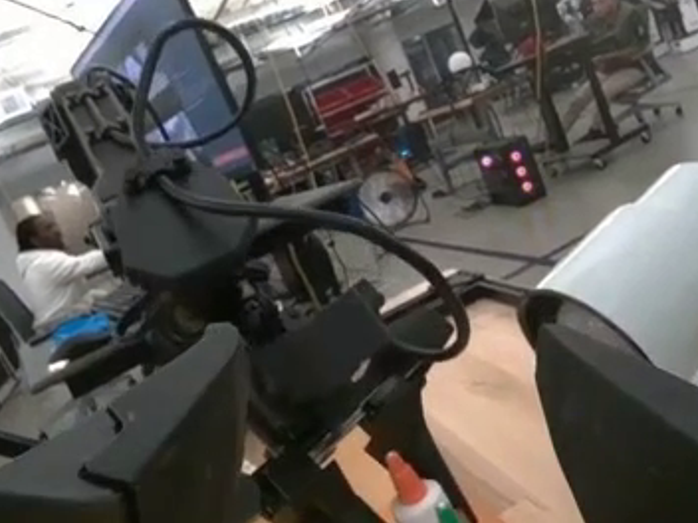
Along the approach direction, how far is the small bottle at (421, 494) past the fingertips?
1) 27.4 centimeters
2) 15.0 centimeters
2) 15.0 centimeters
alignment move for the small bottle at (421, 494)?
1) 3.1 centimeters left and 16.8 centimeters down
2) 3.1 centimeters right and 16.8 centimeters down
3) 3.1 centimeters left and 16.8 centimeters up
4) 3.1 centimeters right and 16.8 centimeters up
2) 3.1 centimeters right and 16.8 centimeters down
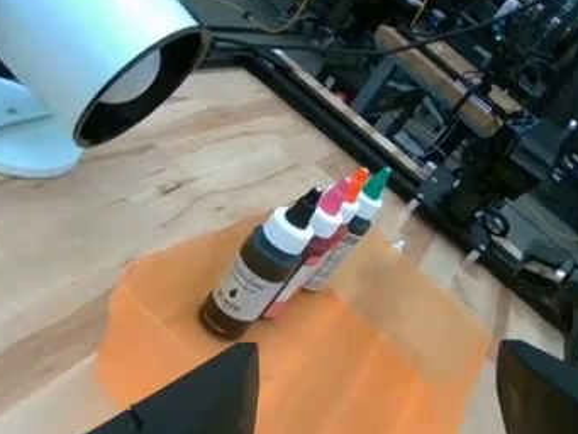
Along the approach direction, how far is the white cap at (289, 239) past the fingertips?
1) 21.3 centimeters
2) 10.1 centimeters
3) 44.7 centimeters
1) 21.3 centimeters
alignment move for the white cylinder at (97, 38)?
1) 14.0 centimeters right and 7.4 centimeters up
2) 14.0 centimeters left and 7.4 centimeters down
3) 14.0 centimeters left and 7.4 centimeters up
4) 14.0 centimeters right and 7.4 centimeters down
3) 14.0 centimeters left and 7.4 centimeters up
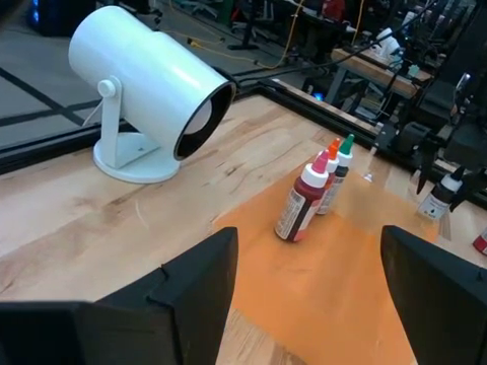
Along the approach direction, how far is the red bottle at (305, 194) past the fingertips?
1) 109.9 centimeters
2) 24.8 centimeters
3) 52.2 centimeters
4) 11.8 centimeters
2) 24.8 centimeters
